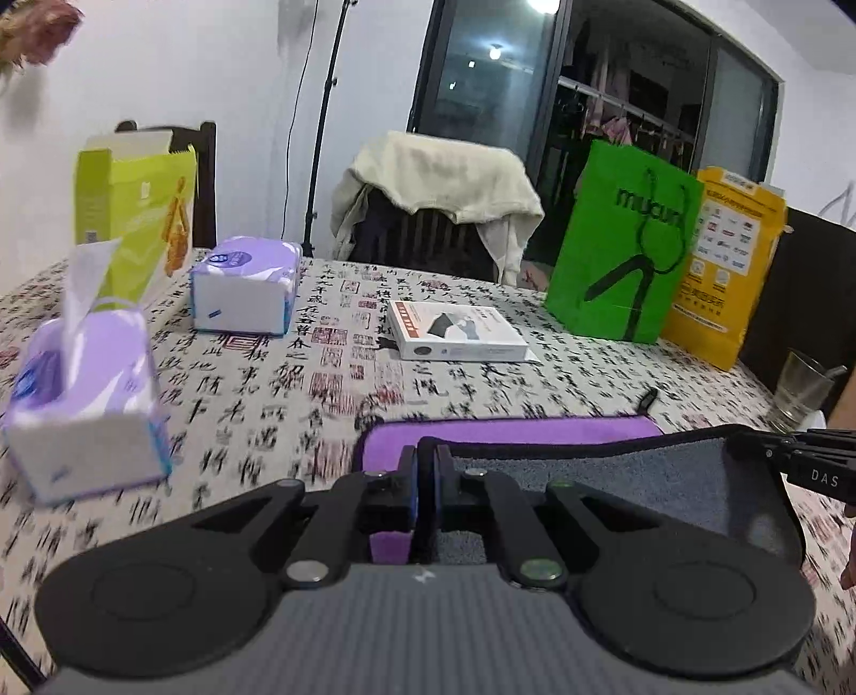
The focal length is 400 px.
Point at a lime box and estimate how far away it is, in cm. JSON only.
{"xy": [134, 214], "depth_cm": 29.2}
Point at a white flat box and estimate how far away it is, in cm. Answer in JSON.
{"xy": [455, 331], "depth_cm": 39.8}
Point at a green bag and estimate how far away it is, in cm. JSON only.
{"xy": [621, 240], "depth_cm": 46.8}
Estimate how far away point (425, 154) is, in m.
1.158
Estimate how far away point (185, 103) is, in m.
0.703
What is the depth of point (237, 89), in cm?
94.2
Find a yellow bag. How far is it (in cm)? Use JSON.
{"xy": [728, 267], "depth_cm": 48.0}
